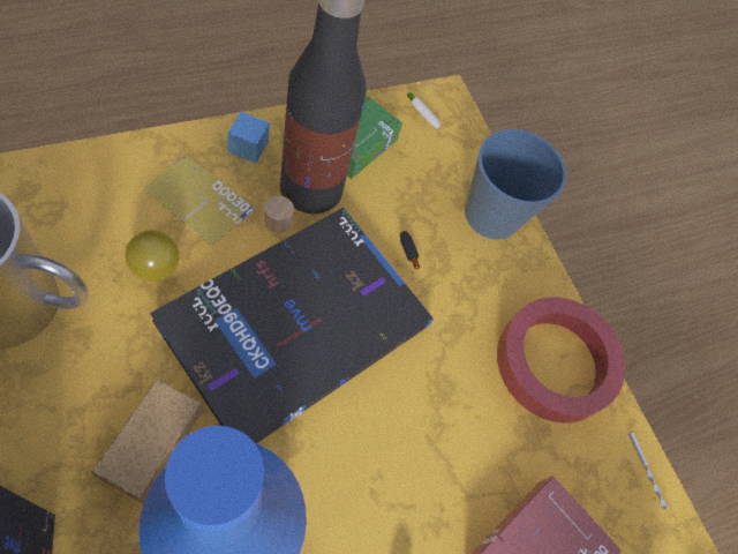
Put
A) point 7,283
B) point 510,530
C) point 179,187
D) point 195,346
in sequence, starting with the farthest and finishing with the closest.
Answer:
point 179,187, point 195,346, point 510,530, point 7,283

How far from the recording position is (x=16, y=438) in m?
0.478

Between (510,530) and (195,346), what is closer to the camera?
(510,530)

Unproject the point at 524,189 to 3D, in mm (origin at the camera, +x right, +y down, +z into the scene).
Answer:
(149, -84, 630)

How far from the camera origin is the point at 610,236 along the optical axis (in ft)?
5.363

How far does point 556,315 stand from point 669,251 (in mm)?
1219

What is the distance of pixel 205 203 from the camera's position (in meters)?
0.593

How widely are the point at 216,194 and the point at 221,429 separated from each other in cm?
41.9

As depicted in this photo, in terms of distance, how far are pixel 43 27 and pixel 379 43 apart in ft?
2.824

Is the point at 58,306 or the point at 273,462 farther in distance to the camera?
the point at 58,306

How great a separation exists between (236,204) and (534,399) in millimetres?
311

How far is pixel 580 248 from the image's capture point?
1601mm

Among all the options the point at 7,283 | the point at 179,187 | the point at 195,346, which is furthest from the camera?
the point at 179,187

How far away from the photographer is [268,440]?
0.507m

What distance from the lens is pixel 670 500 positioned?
1.770 feet

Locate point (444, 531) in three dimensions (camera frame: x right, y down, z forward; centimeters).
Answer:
(5.7, 19.3, 49.8)

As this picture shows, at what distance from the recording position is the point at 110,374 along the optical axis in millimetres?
510

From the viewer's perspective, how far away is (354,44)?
456 mm

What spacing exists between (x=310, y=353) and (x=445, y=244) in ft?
0.576

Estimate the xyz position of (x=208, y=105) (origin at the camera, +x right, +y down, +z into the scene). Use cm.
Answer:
(-39.5, -42.1, 160.9)

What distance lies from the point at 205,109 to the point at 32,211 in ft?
3.630

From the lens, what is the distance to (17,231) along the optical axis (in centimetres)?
43.6
